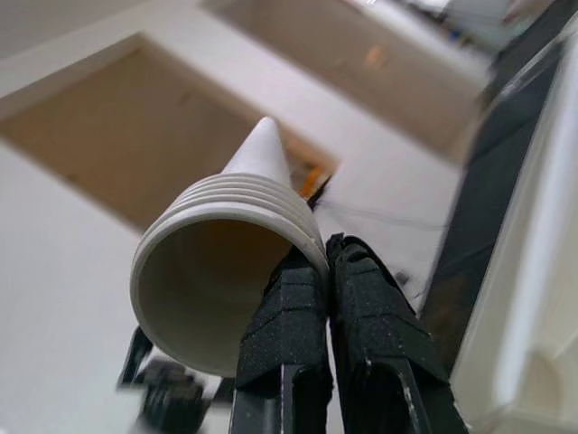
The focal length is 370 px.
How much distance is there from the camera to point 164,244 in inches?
3.89

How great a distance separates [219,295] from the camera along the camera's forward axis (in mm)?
118

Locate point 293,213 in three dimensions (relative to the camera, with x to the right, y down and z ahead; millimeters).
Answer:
(2, 0, 90)

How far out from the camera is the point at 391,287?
7.1 cm

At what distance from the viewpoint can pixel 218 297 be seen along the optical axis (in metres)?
0.118

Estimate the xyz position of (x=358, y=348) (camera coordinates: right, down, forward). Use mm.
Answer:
(12, 22, 59)

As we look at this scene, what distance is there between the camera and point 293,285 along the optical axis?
0.071m

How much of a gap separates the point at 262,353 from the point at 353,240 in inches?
1.51

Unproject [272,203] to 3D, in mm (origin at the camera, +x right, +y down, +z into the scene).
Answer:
(-4, -2, 89)

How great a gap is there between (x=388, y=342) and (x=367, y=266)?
2.0 centimetres

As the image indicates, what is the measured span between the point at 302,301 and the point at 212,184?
0.040 metres

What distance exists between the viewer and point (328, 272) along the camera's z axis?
0.277 ft

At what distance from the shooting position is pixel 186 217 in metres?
0.082

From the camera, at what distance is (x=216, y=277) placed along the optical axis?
0.119 metres

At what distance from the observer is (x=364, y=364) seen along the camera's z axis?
57 millimetres
